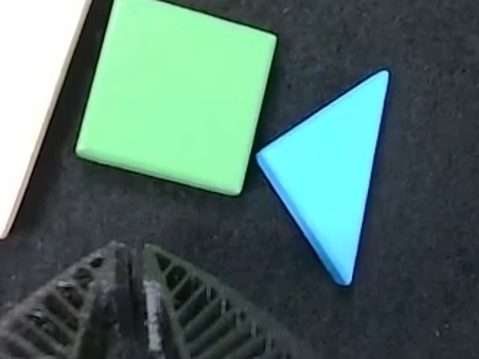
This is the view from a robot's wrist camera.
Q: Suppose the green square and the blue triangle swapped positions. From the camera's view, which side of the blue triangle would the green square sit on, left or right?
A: Right
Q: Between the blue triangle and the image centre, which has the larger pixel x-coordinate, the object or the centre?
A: The object
